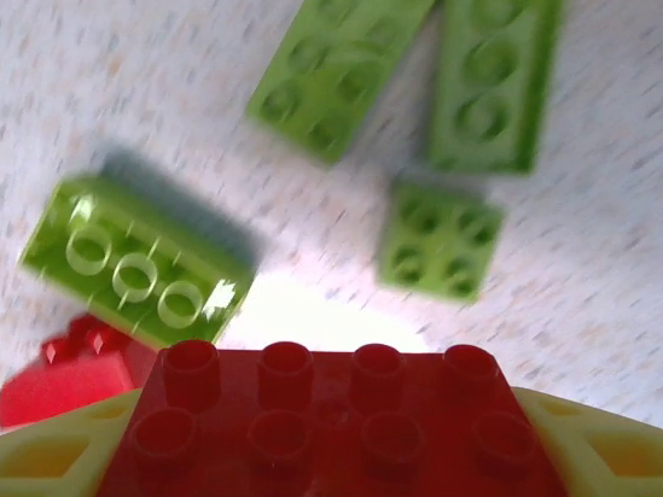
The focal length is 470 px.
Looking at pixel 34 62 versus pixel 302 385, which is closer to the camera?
pixel 302 385

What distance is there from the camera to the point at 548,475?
0.214 ft

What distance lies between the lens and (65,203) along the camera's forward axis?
0.138 m

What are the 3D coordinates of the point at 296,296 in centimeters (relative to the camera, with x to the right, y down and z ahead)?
(-1.2, 1.7, 16.8)

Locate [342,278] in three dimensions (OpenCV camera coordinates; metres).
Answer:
(0.004, 0.010, 0.165)

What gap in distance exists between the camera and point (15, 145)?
15.2 cm

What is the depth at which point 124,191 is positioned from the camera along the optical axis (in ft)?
0.503

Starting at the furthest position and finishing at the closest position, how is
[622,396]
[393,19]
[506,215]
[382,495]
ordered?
1. [622,396]
2. [506,215]
3. [393,19]
4. [382,495]

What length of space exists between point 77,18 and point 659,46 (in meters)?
0.178

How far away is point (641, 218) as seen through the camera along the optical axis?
0.520ft

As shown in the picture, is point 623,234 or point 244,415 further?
point 623,234

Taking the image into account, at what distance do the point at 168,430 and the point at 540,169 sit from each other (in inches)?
5.36

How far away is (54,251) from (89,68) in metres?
0.058

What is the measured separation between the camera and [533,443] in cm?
6.7

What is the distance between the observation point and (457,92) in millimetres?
138

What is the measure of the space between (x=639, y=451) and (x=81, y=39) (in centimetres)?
17.2

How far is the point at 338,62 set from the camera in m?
0.135

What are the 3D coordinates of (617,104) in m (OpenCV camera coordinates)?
(0.090, -0.045, 0.148)

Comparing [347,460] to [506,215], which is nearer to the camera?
[347,460]

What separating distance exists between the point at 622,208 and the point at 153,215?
6.06 inches

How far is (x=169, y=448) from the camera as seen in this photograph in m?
0.064

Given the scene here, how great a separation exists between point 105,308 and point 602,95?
16.8 cm

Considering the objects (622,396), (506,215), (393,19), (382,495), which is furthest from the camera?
(622,396)
